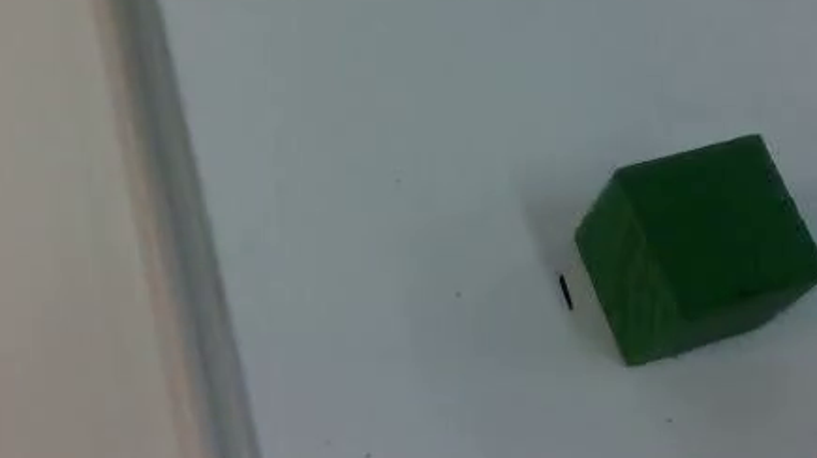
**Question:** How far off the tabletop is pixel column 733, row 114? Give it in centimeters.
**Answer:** approx. 0.0 centimeters

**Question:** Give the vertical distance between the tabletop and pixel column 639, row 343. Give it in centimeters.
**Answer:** approx. 1.9 centimeters

